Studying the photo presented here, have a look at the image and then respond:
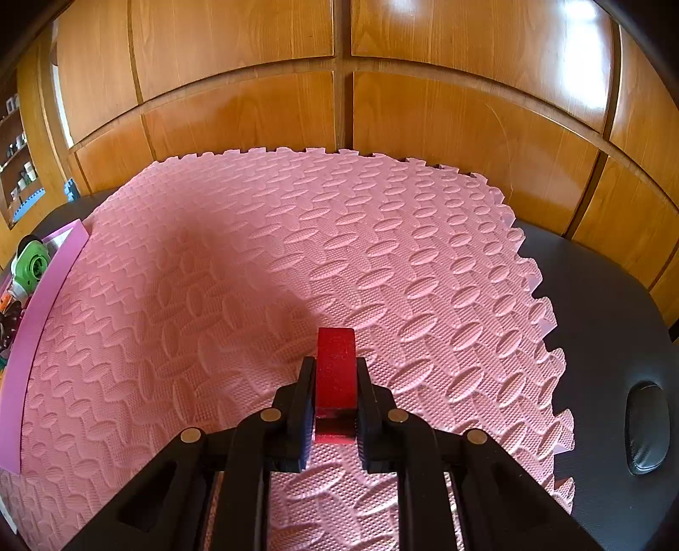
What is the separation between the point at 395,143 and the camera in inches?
11.74

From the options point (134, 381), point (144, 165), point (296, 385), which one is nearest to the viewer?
point (296, 385)

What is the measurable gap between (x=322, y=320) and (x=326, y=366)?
0.053 meters

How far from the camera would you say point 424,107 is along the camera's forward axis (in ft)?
0.814

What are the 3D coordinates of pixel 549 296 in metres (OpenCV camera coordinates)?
(0.186, 0.000, 0.169)

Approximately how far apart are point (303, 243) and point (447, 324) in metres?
0.117

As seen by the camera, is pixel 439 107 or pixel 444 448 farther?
pixel 439 107

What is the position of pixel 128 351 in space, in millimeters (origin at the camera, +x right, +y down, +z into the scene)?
(-136, 37, 131)

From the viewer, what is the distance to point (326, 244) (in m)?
0.191

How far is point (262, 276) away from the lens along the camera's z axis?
6.75 inches

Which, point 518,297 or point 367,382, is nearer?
point 367,382

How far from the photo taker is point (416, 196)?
0.239 m

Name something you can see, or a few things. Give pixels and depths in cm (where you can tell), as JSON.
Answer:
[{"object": "red block", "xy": [336, 373], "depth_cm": 9.7}, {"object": "pink foam mat", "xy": [339, 254], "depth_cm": 18.4}, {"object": "black counter", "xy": [602, 297]}]

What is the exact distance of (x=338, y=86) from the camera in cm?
25.3

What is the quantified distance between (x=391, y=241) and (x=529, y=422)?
158 mm

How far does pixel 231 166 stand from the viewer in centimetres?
29.7

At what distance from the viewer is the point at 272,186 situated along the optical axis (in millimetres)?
252

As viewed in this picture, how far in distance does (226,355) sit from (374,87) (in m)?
0.329
